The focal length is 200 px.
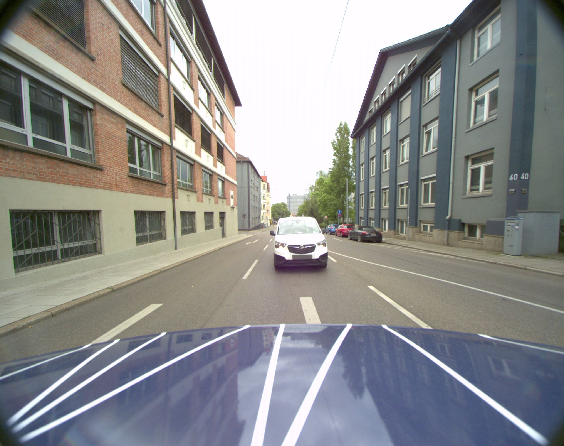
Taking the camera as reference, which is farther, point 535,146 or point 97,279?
point 535,146

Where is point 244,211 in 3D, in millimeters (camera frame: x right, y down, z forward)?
(-7729, -2678, 39113)

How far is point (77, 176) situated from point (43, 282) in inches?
127

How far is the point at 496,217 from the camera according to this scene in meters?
9.73

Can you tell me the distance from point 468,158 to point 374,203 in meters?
11.9

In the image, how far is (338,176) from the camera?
127 ft

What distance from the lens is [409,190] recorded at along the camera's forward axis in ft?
52.7

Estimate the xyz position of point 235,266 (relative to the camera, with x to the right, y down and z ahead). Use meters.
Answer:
(-1.98, 1.69, 8.14)

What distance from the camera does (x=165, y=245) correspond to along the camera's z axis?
35.5 feet

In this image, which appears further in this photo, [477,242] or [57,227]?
[477,242]

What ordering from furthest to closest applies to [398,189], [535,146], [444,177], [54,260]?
[398,189]
[444,177]
[535,146]
[54,260]

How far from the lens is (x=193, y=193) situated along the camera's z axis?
1419cm

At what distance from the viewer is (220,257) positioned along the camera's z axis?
34.0 ft

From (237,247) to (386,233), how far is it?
1501cm

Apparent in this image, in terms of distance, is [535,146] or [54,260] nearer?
[54,260]

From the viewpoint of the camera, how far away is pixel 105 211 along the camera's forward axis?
7205 mm

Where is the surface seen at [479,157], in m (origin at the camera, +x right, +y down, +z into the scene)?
(10.73, -3.69, 10.84)

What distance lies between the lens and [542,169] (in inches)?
343

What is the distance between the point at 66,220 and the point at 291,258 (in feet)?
23.7

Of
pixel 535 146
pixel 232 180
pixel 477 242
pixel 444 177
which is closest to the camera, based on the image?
pixel 535 146

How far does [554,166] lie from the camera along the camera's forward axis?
8.67m

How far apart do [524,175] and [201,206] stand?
723 inches

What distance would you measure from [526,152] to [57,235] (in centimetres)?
1781
